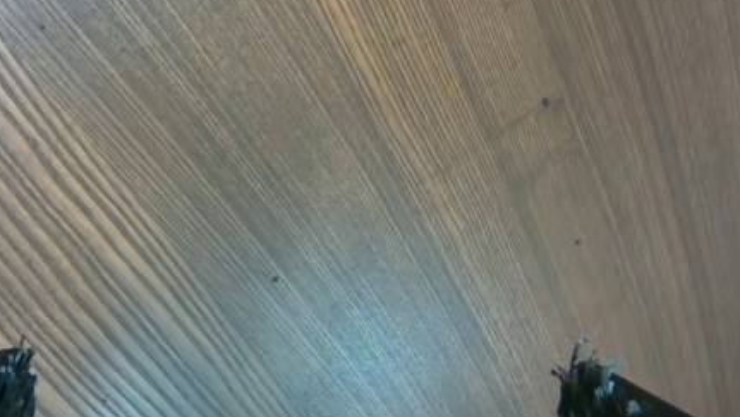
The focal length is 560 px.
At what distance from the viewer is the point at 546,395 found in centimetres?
42.0

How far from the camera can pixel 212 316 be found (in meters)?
0.290

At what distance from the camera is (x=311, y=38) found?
0.256 meters

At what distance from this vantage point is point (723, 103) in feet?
1.233

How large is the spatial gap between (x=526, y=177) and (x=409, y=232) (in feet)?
0.255

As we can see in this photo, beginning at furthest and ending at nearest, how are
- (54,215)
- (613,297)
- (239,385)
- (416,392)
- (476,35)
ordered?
(613,297)
(416,392)
(239,385)
(476,35)
(54,215)

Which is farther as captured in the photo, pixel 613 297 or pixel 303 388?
pixel 613 297

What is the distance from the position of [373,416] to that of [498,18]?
0.250m

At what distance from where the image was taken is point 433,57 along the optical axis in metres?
0.284

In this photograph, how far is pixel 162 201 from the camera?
10.11 inches

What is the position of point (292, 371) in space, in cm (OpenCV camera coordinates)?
(-4.6, 9.5, 32.4)

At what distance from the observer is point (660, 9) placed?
1.078 feet

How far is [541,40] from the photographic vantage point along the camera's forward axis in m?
0.305

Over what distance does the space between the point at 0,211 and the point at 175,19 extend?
11.6 centimetres

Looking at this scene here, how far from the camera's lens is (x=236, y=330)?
29.9 cm

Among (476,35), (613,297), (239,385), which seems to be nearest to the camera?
(476,35)

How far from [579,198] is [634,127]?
0.053 metres

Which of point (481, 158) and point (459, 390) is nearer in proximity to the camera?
point (481, 158)

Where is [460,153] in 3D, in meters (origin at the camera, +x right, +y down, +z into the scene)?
(0.049, -0.030, 0.313)

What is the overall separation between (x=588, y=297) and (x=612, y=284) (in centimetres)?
2.0

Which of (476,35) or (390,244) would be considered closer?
(476,35)

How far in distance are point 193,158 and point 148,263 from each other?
0.190 ft

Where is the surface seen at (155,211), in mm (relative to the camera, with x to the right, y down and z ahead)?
(-103, 2, 257)
